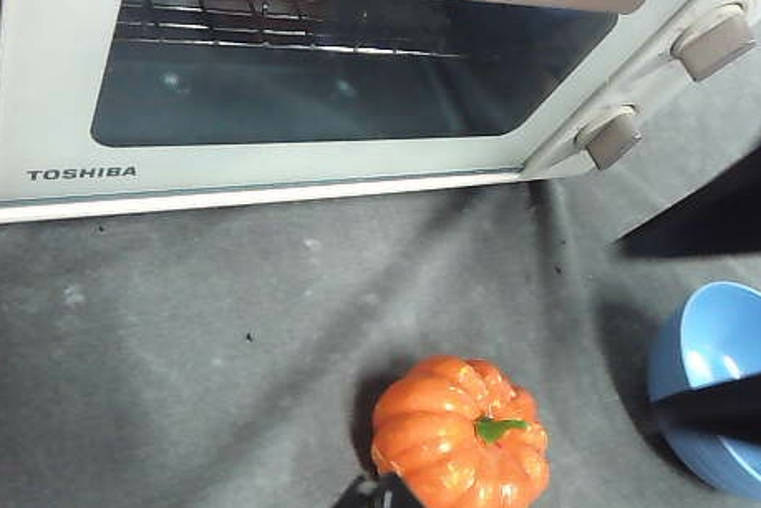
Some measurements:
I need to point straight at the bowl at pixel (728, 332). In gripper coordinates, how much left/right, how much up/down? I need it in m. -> The alignment correction needed for the bowl at pixel (728, 332) in the gripper frame is 0.231m to the right and 0.113m down.
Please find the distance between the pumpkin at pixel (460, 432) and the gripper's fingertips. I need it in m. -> The separation between the fingertips and the pumpkin at pixel (460, 432) measures 0.202m.
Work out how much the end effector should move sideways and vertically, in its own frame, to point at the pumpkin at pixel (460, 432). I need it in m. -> Aligning the claw with the pumpkin at pixel (460, 432) in gripper coordinates takes 0.036m to the right and 0.092m down.
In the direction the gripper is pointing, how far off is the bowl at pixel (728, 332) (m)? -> The bowl at pixel (728, 332) lies ahead of the gripper tips, along the gripper axis, by 0.349m.
